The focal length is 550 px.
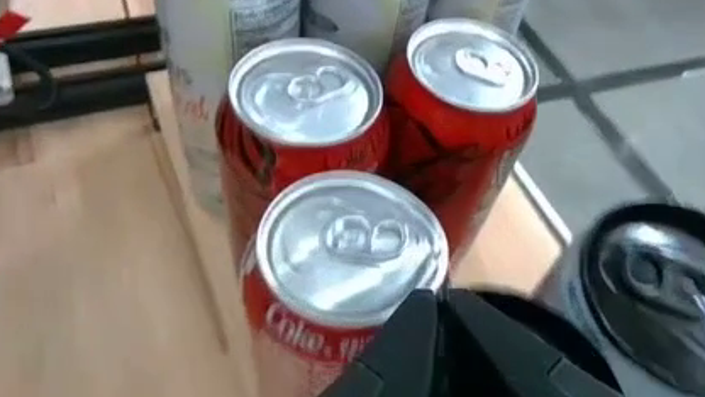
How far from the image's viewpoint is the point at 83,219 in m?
0.353

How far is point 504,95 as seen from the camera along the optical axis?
21.0cm

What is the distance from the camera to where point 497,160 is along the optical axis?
219 millimetres

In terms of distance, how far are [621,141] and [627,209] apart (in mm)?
1751

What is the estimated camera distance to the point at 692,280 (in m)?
0.127

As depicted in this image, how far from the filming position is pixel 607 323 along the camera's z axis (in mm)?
120

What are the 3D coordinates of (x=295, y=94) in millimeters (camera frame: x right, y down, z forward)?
(-19, -36, 197)

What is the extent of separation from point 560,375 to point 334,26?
196 millimetres

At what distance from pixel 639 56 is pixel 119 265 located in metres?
2.129

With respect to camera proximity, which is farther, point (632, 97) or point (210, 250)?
point (632, 97)

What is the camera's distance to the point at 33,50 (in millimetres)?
411

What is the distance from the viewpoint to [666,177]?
1614 millimetres

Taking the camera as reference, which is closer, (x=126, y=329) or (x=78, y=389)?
(x=78, y=389)

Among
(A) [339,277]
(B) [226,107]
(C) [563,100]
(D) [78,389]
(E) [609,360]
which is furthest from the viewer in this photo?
(C) [563,100]

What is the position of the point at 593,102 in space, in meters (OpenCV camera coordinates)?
(0.811, -0.321, 1.800)

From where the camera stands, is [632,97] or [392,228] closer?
[392,228]

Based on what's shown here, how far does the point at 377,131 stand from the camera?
19.8 centimetres

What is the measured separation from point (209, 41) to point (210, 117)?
0.133 feet

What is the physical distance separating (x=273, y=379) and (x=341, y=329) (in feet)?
0.162

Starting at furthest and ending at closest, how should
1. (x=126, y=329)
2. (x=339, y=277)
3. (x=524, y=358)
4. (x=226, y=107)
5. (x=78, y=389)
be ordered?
(x=126, y=329) > (x=78, y=389) > (x=226, y=107) > (x=339, y=277) > (x=524, y=358)

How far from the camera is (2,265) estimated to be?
0.330 meters

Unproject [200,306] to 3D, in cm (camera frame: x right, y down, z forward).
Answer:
(-8.7, 6.3, 32.5)

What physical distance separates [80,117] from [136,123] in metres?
0.038
